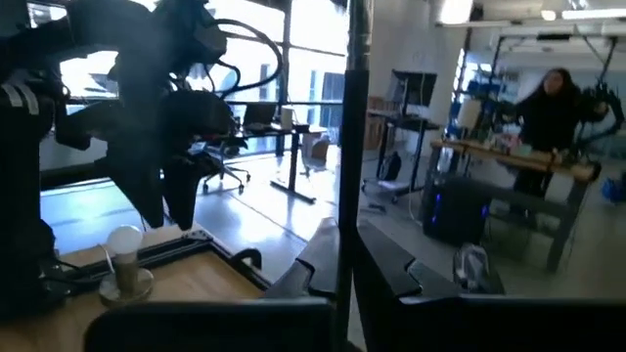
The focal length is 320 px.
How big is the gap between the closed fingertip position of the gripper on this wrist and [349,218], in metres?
0.01

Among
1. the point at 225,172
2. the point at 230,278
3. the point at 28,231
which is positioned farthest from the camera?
the point at 225,172

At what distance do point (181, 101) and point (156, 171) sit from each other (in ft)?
0.27

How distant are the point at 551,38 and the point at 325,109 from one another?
10.834ft

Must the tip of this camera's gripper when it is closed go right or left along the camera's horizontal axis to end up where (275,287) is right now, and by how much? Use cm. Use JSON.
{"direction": "left", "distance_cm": 1.9}

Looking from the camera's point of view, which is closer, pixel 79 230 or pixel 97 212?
pixel 79 230

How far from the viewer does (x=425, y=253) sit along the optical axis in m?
2.65

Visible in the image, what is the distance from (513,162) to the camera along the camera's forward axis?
267.0 cm

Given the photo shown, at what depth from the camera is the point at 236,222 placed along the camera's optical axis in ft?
9.34

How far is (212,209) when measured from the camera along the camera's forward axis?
305.8cm

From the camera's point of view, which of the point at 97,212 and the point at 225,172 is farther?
the point at 225,172

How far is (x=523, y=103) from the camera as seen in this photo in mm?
2821

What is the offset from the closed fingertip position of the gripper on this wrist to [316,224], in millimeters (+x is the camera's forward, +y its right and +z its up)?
(2878, -38, -436)

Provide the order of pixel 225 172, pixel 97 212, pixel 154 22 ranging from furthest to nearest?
1. pixel 225 172
2. pixel 97 212
3. pixel 154 22

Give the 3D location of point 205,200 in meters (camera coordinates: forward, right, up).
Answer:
(3.214, -1.152, -0.253)

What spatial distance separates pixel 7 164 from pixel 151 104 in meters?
0.35

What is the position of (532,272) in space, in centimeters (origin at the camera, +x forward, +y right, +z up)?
(251.1, 170.3, -77.0)

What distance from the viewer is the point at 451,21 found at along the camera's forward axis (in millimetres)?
4953

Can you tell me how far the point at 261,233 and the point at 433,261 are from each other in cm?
144.1

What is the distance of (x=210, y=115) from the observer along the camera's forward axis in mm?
323

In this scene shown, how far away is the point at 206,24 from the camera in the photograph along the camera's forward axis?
329 millimetres

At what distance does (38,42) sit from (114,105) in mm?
240

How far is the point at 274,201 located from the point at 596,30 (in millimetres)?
3539

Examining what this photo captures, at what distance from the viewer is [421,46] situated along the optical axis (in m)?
5.22

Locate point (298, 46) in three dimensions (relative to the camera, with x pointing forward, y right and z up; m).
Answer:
(4.786, -0.311, 1.960)

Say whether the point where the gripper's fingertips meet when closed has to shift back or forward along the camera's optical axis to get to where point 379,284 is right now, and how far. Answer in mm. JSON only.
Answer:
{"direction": "back", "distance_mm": 40}

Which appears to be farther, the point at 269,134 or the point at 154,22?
the point at 269,134
